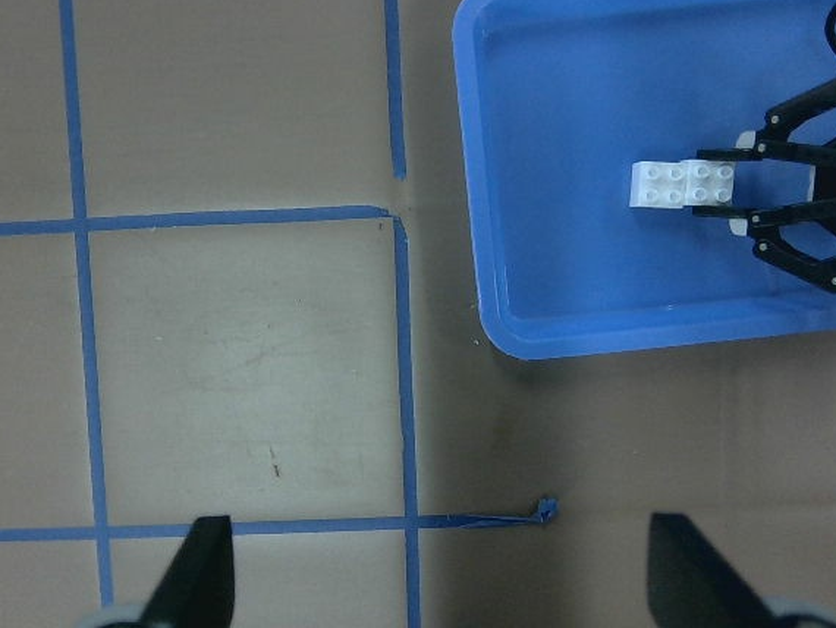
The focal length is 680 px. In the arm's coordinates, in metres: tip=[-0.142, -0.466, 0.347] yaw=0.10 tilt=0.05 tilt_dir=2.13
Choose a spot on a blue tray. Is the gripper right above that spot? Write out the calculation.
Blue tray: pixel (594, 71)
Going straight down, the gripper lands at: (417, 323)
Offset right in the image ≈ 0.131 m
Offset up in the image ≈ 0.186 m
Image right, in the arm's axes = (cos(yaw), sin(yaw)) = (cos(0.10), sin(0.10)) = (0.995, 0.100)
Image up, in the arm's axes = (-sin(yaw), cos(yaw)) = (-0.100, 0.995)
Move = offset right · image right + offset up · image up = 0.131 · (0.995, 0.100) + 0.186 · (-0.100, 0.995) = (0.112, 0.198) m
Target = tip + move = (-0.142, -0.466) + (0.112, 0.198) = (-0.030, -0.268) m
Distance to move = √(0.112² + 0.198²) = 0.227 m
Lined up (within 0.02 m)? 0.227 ≥ 0.02, so no
